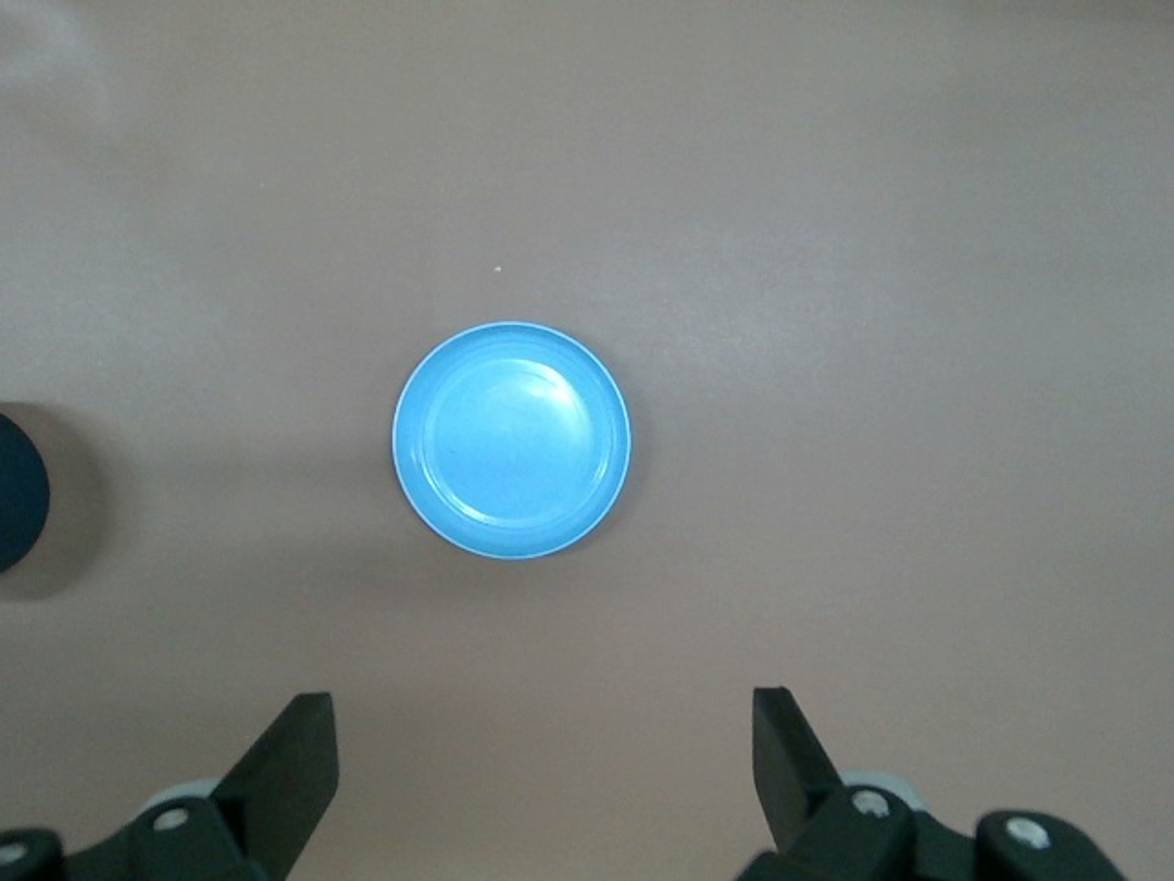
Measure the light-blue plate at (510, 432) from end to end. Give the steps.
Physical size ≈ 19.6 cm
Endpoints: (393, 440), (630, 440)
Size in the image = 630 − 393 = 237 px
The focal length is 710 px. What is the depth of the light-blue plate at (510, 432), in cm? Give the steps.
Depth = focal length × physical size / size in the image = 710 × 19.6 / 237 = 58.7 cm
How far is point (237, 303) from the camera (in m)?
0.599
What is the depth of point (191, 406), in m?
0.607
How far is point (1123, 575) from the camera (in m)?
0.619
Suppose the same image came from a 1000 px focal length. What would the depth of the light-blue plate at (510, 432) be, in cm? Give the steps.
Depth = focal length × physical size / size in the image = 1000 × 19.6 / 237 = 82.7 cm
